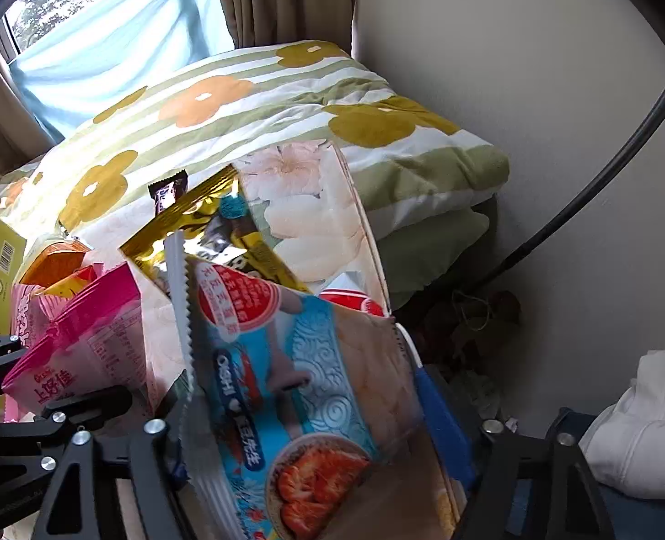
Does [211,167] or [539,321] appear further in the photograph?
[539,321]

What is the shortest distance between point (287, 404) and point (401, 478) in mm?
96

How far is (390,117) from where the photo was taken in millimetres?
439

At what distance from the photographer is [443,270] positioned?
0.555 m

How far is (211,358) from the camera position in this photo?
72mm

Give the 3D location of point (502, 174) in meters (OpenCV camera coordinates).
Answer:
(0.281, -0.163, 0.382)

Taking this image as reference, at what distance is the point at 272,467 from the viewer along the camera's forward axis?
0.209 feet

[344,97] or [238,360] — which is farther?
[344,97]

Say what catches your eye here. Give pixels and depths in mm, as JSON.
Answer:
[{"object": "blue Oishi bag", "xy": [293, 394], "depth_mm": 79}]

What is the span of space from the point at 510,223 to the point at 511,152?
6.95 inches

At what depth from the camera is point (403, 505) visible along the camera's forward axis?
0.110 meters

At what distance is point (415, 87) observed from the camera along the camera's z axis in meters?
0.749

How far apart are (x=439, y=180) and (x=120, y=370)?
0.438 metres

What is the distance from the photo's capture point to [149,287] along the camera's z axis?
0.583ft

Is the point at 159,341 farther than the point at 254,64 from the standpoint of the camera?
No

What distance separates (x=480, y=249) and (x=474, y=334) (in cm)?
22.8

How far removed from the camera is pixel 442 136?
1.292 ft

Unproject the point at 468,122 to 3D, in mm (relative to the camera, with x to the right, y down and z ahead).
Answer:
(365, -404, 616)
